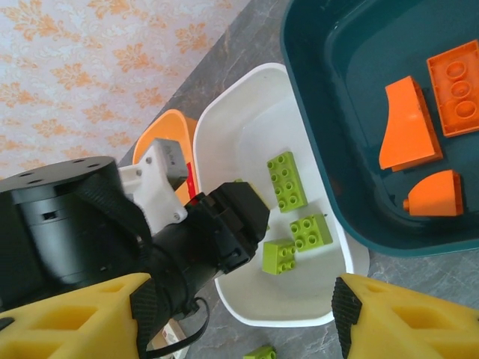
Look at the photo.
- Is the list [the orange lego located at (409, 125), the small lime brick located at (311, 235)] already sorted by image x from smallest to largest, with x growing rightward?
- no
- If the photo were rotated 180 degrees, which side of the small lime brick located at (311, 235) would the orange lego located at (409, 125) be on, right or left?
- left
